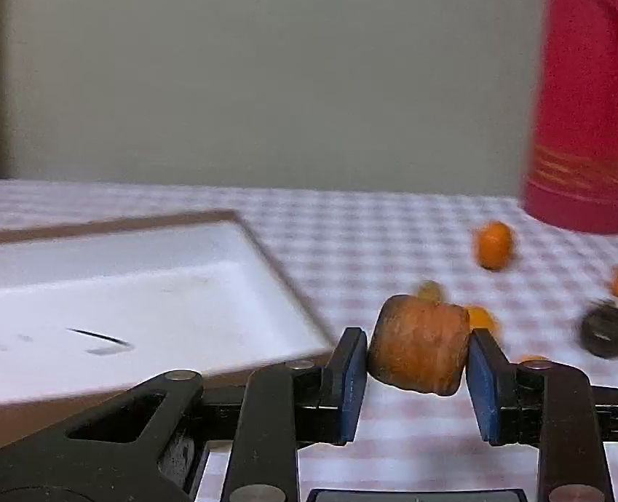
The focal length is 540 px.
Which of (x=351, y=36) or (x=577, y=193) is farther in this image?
(x=351, y=36)

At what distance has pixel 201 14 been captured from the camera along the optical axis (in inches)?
23.28

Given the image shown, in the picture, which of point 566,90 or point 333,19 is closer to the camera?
point 566,90

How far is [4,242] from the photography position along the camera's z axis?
36.3cm

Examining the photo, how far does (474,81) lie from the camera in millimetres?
597

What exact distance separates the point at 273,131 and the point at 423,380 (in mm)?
539

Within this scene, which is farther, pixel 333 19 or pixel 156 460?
pixel 333 19

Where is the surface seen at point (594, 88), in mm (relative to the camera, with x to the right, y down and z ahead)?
(272, -157, 456)

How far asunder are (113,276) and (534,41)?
20.58 inches

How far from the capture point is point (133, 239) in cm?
39.9

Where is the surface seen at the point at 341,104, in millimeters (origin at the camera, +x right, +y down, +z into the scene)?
(35, -171, 620)

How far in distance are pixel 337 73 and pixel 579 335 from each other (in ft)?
1.366

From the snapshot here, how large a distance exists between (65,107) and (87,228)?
13.50 inches

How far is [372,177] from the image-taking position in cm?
65.1

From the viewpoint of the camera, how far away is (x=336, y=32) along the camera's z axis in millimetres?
589

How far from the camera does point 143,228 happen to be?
40.1cm

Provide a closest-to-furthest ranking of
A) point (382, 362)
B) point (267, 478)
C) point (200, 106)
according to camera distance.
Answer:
point (267, 478) < point (382, 362) < point (200, 106)

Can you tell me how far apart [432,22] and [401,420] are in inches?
18.73

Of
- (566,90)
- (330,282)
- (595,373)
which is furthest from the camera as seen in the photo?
(566,90)

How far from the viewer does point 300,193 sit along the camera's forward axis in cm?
61.1

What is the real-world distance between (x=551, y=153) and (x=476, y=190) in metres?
0.142

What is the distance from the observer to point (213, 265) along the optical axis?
1.388 feet

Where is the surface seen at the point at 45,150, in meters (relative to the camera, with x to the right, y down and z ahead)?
(-0.363, -0.125, 0.668)
